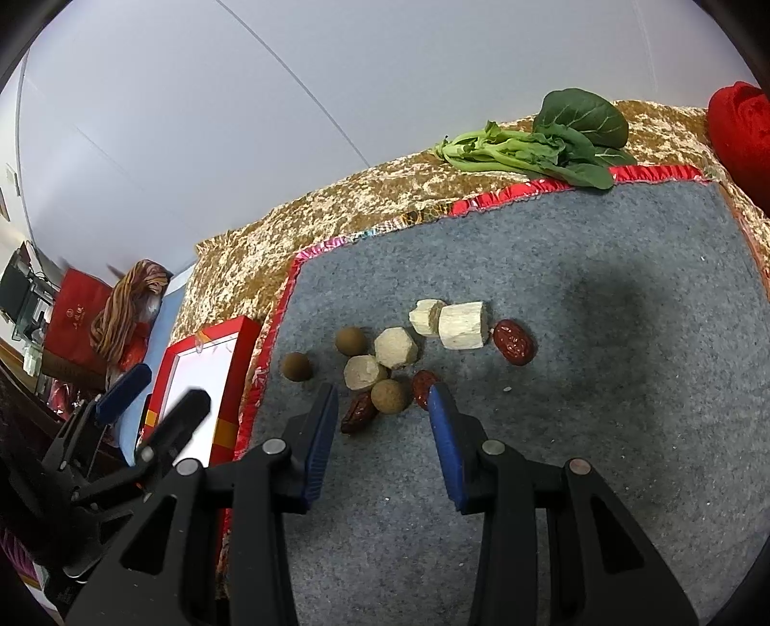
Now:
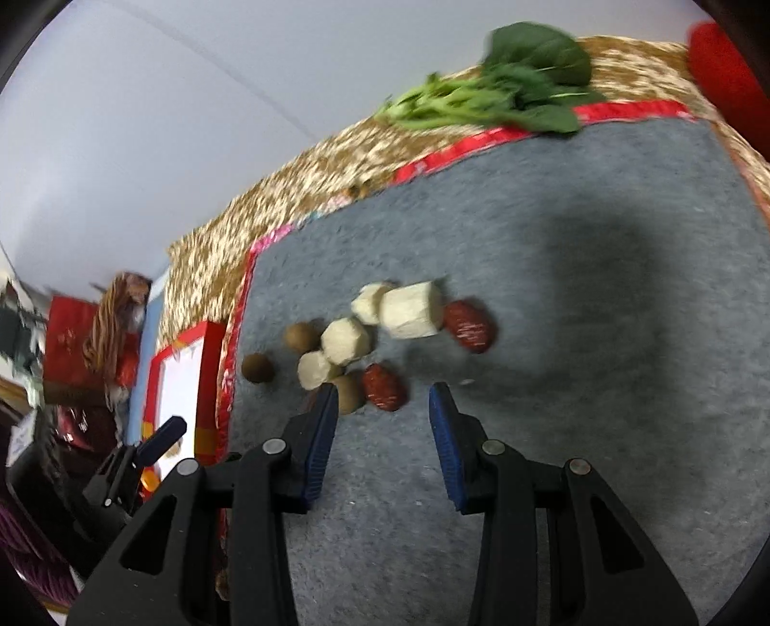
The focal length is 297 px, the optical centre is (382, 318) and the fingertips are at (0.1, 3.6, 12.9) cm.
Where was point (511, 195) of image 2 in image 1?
[553, 237]
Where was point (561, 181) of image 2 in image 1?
[595, 230]
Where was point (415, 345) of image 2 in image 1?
[463, 356]
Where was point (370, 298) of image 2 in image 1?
[427, 311]
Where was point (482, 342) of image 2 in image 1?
[523, 356]
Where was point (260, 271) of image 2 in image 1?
[305, 278]
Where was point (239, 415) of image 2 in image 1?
[269, 412]
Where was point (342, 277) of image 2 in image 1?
[394, 292]
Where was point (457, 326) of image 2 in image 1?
[502, 342]
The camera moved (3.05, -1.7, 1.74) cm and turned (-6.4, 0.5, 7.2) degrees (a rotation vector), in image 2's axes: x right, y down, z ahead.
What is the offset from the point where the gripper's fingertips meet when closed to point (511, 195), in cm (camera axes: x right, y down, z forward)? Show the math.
In image 1: (553, 237)
Lens distortion: too large to triangulate
Depth by eye ~ 14.0 cm
Right of the camera ~ 7.0 cm
Down from the camera ~ -6.6 cm
Offset = (right, down, depth) - fingertips = (7.0, -6.6, 14.0) - (0.1, 3.6, 12.9) = (6.9, -10.2, 1.1) cm
If I closed now, would that point be between the fingertips? no
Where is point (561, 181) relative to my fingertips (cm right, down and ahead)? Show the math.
In image 1: (595, 230)
Lens distortion: too large to triangulate
Depth by eye ~ 12.3 cm
Right of the camera ~ 9.4 cm
Down from the camera ~ -7.2 cm
Offset = (right, down, depth) - fingertips = (9.4, -7.2, 12.3) - (0.1, 3.6, 12.9) = (9.3, -10.8, -0.6) cm
If I closed now, would that point be between the fingertips? no
